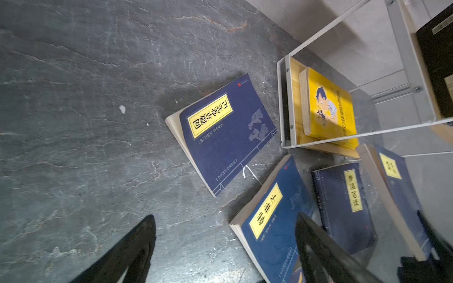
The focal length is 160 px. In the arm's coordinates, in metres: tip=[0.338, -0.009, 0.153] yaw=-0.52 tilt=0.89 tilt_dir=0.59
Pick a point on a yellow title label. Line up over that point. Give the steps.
Yellow title label: at (217, 109)
Where the gripper would land: (173, 205)
Offset right in the picture: about 0.053 m
Offset up in the picture: about 0.134 m
Picture right, in the arm's axes = (cos(yaw), sin(yaw)) = (cos(-0.52), sin(-0.52)) = (0.868, -0.497)
Picture up, in the arm's axes = (-sin(yaw), cos(yaw)) = (0.497, 0.868)
Move = offset right * picture right + offset up * picture up = 0.053 * (0.868, -0.497) + 0.134 * (0.497, 0.868) = (0.113, 0.090) m
Target = tip + move = (0.338, -0.009) + (0.113, 0.090) = (0.451, 0.081) m
Length of the move = sqrt(0.113^2 + 0.090^2) = 0.144 m
Lined up to begin with (within 0.02 m)? 0.144 >= 0.02, so no
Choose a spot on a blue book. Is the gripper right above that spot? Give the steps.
Blue book: at (222, 129)
Where the gripper would land: (173, 205)
Offset right in the picture: about 0.066 m
Offset up in the picture: about 0.107 m
Picture right, in the arm's axes = (cos(yaw), sin(yaw)) = (cos(-0.52), sin(-0.52)) = (0.868, -0.497)
Picture up, in the arm's axes = (-sin(yaw), cos(yaw)) = (0.497, 0.868)
Move = offset right * picture right + offset up * picture up = 0.066 * (0.868, -0.497) + 0.107 * (0.497, 0.868) = (0.110, 0.060) m
Target = tip + move = (0.338, -0.009) + (0.110, 0.060) = (0.448, 0.051) m
Length of the move = sqrt(0.110^2 + 0.060^2) = 0.125 m
Lined up (within 0.02 m)? 0.125 >= 0.02, so no
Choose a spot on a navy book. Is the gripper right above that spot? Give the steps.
Navy book: at (340, 193)
Where the gripper would land: (173, 205)
Offset right in the picture: about 0.383 m
Offset up in the picture: about 0.005 m
Picture right, in the arm's axes = (cos(yaw), sin(yaw)) = (cos(-0.52), sin(-0.52)) = (0.868, -0.497)
Picture up, in the arm's axes = (-sin(yaw), cos(yaw)) = (0.497, 0.868)
Move = offset right * picture right + offset up * picture up = 0.383 * (0.868, -0.497) + 0.005 * (0.497, 0.868) = (0.335, -0.186) m
Target = tip + move = (0.338, -0.009) + (0.335, -0.186) = (0.673, -0.195) m
Length of the move = sqrt(0.335^2 + (-0.186)^2) = 0.383 m
Lined up (within 0.02 m)? 0.383 >= 0.02, so no
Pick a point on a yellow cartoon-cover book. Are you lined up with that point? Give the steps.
Yellow cartoon-cover book: at (328, 110)
Where the gripper would land: (173, 205)
Offset right in the picture: about 0.330 m
Offset up in the picture: about 0.183 m
Picture right, in the arm's axes = (cos(yaw), sin(yaw)) = (cos(-0.52), sin(-0.52)) = (0.868, -0.497)
Picture up, in the arm's axes = (-sin(yaw), cos(yaw)) = (0.497, 0.868)
Move = offset right * picture right + offset up * picture up = 0.330 * (0.868, -0.497) + 0.183 * (0.497, 0.868) = (0.377, -0.005) m
Target = tip + move = (0.338, -0.009) + (0.377, -0.005) = (0.715, -0.014) m
Length of the move = sqrt(0.377^2 + (-0.005)^2) = 0.377 m
Lined up (within 0.02 m)? 0.377 >= 0.02, so no
